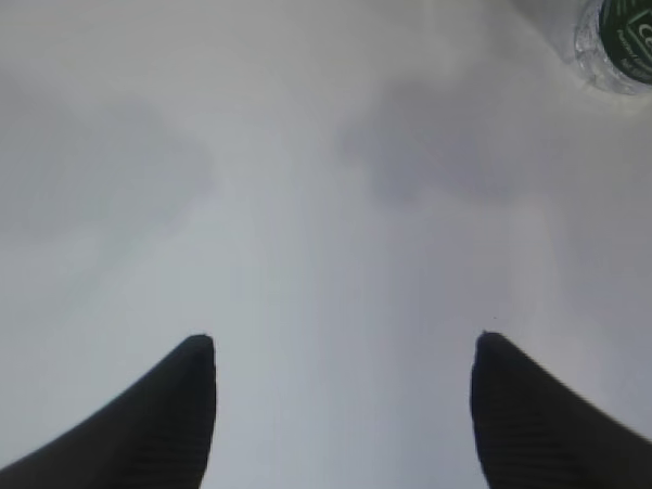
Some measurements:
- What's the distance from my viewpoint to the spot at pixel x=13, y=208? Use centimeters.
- 27.1 cm.
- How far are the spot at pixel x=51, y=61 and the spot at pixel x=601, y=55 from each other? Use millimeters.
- 277 mm.
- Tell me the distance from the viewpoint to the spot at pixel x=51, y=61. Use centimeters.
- 27.1 cm.
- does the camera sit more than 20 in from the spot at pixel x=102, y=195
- No.
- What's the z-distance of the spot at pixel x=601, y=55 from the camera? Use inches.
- 10.5 in.
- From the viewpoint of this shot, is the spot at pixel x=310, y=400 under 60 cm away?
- Yes.
